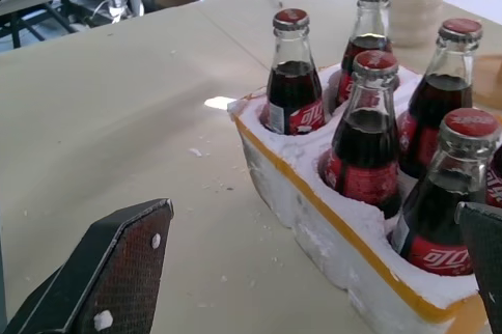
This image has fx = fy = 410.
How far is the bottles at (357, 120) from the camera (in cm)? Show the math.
Actual size ≈ 9.6 cm
Edges: (357, 55), (359, 200)
Size in the image = sqrt((359 - 357)^2 + (200 - 55)^2) = 145 px
Distance = focal length * actual size / size in the image = 410 * 9.6 / 145 = 27.1 cm
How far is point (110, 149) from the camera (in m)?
0.513
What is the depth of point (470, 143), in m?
0.201
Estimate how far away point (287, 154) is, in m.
0.315
